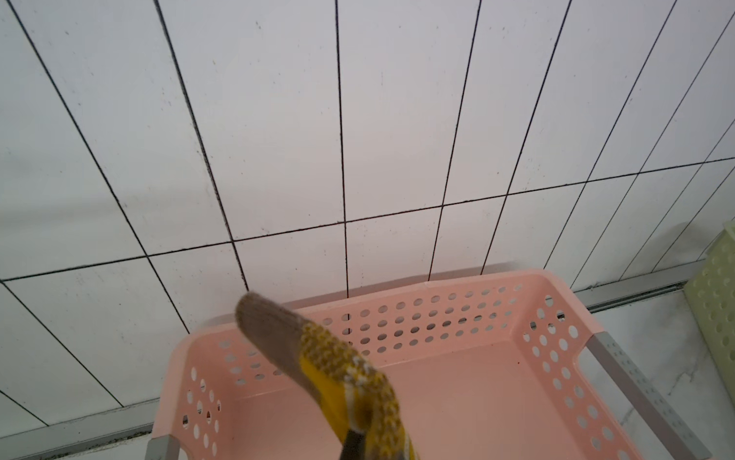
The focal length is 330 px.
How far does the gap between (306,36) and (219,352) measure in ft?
0.651

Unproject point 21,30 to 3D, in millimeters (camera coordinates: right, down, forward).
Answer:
(-136, -73, 133)

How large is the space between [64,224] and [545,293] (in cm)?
33.0

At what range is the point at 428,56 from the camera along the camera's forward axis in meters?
0.188

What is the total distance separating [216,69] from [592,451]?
331 millimetres

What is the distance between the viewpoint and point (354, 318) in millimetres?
253

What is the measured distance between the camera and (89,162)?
0.166 m

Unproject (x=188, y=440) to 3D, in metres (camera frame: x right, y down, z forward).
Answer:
(-0.106, 0.117, 0.186)

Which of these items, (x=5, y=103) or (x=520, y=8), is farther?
(x=520, y=8)

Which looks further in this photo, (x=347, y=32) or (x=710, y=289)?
(x=710, y=289)

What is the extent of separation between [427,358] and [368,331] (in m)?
0.067

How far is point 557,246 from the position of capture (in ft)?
1.089

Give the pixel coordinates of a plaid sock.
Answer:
(335, 370)

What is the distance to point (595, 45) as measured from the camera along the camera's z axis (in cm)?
21.5

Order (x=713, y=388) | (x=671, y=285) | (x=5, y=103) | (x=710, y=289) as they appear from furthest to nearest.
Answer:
(x=671, y=285) > (x=710, y=289) > (x=713, y=388) > (x=5, y=103)

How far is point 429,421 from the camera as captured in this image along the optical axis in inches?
9.87

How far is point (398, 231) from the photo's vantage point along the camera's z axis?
0.846ft

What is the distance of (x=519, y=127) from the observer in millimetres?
235
